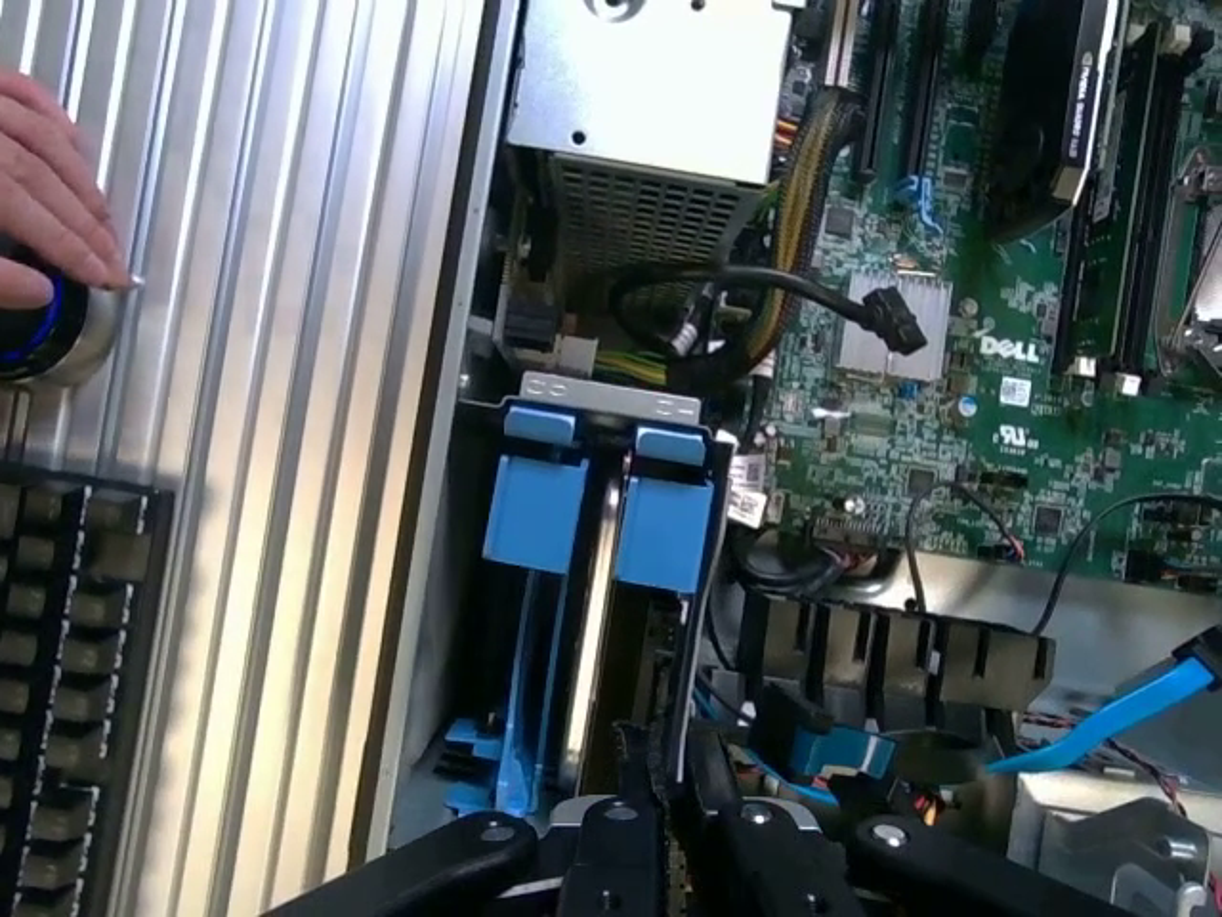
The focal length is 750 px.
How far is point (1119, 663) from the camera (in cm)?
34.0
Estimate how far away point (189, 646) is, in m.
0.341
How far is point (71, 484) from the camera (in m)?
0.312
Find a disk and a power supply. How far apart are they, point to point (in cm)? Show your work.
Disk: at (665, 545), depth ≈ 18.6 cm
Power supply: at (650, 94), depth ≈ 17.7 cm
Difference across the image ≈ 10.8 cm
Depth difference = 18.6 - 17.7 = 0.9 cm
Total distance = √(difference across the image² + depth difference²) = √(10.8² + 0.9²) = 10.8 cm
